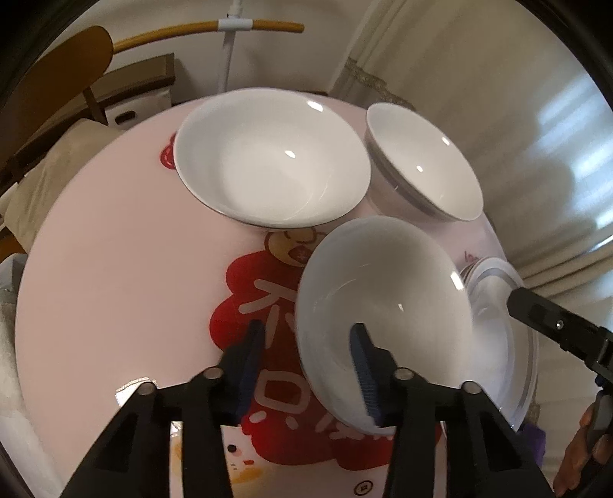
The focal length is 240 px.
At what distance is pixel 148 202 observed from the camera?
0.19 metres

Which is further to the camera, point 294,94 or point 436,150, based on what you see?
point 436,150

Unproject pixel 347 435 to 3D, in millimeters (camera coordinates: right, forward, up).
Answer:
(37, 177, -142)

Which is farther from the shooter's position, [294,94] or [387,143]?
[387,143]

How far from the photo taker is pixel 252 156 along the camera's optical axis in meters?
0.21

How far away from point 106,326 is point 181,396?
147mm

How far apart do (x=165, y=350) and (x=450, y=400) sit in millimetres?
186

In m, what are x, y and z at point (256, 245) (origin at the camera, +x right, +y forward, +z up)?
(-0.042, 0.208, 0.022)

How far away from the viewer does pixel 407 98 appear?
878 millimetres

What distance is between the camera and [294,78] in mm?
1210

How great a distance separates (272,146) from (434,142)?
0.20 metres

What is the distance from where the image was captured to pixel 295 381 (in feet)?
0.60

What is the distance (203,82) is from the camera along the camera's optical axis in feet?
3.22

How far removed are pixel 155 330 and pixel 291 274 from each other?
0.12 meters

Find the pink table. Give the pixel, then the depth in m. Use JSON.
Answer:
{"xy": [114, 268], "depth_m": 0.165}

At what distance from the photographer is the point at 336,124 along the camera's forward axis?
0.20 meters

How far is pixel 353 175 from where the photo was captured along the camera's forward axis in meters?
0.19

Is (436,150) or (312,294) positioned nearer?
(312,294)
